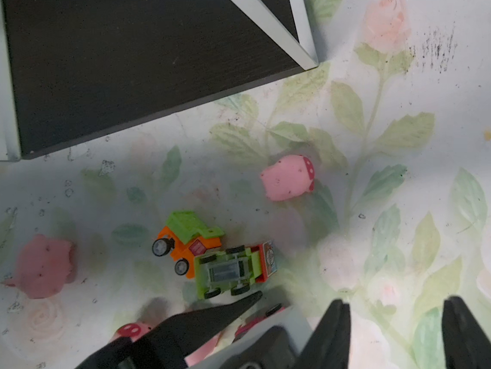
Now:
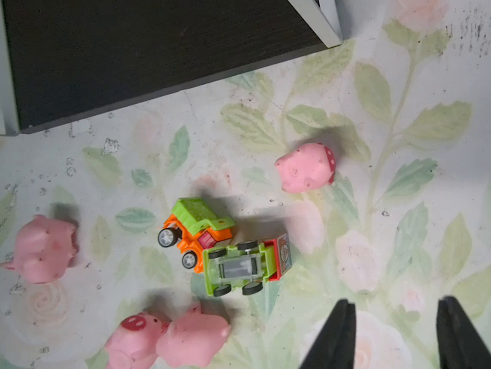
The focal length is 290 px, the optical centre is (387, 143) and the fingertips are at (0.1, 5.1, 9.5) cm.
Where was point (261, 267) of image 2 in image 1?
[248, 269]
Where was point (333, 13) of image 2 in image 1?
[309, 39]
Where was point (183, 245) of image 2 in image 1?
[176, 253]
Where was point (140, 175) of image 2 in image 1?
[134, 193]
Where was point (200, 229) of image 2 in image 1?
[191, 238]
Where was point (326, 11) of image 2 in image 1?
[302, 38]
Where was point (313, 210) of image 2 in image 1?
[295, 217]
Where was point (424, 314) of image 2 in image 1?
[400, 307]
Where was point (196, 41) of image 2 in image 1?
[187, 68]
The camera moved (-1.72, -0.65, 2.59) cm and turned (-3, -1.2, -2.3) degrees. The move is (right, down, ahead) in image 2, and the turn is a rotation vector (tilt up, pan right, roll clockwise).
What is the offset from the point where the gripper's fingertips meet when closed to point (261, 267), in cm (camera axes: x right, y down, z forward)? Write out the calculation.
Same point in image 1: (248, 269)
Lens distortion: small
Without the rotation = (248, 269) rotated by (3, 1.2, 2.3) degrees = (254, 245)
Shift in y = 245 − 267 = -22 px
Pixels from centre = 245 − 143 = 102 px
Depth = (focal length × move down − pixels from centre × move ahead) ÷ shift = (290 × (-0.65) − 102 × 2.59) ÷ (-22) = (-188.5 − 264.18) ÷ (-22) = -452.68 ÷ (-22) = 20.6 cm
Right of the camera ≈ -8.9 cm
Down from the camera ≈ 8.2 cm
From the fingertips = (right, down, depth) − fingertips = (-8.9, 8.2, 20.6) − (0.1, 5.1, 9.5) = (-9.0, 3.1, 11.1) cm
Is that point where the fingertips would close? no
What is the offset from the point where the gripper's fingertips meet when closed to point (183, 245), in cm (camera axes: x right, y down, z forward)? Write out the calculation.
Same point in image 1: (176, 253)
Lens distortion: small
Without the rotation = (176, 253) rotated by (3, 1.2, 2.3) degrees = (185, 226)
Shift in y = 226 − 245 = -19 px
Pixels from centre = 226 − 143 = 83 px
Depth = (focal length × move down − pixels from centre × move ahead) ÷ shift = (290 × (-0.65) − 83 × 2.59) ÷ (-19) = (-188.5 − 214.97) ÷ (-19) = -403.47 ÷ (-19) = 21.2 cm
Right of the camera ≈ -15.0 cm
Down from the camera ≈ 7.0 cm
From the fingertips = (right, down, depth) − fingertips = (-15.0, 7.0, 21.2) − (0.1, 5.1, 9.5) = (-15.1, 1.9, 11.7) cm
Is that point where the fingertips would close? no
